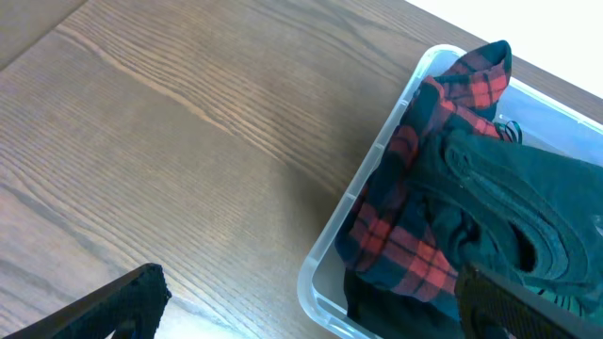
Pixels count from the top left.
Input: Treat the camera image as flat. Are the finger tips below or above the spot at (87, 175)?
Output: below
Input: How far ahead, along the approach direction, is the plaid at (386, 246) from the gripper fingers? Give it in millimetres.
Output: roughly 118 millimetres
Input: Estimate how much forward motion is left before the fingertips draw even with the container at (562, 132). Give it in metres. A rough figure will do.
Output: roughly 0.21 metres
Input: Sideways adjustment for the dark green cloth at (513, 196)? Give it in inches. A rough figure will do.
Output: right by 6 inches
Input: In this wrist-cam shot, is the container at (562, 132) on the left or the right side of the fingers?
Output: right
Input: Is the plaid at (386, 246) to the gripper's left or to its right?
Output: right
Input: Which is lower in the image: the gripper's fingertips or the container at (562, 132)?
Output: the gripper's fingertips
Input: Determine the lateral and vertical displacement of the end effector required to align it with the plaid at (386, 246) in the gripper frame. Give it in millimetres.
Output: right by 65 millimetres, down by 86 millimetres
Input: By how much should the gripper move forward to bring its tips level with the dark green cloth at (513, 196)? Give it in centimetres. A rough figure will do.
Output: roughly 11 centimetres
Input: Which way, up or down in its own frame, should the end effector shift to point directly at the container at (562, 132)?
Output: down
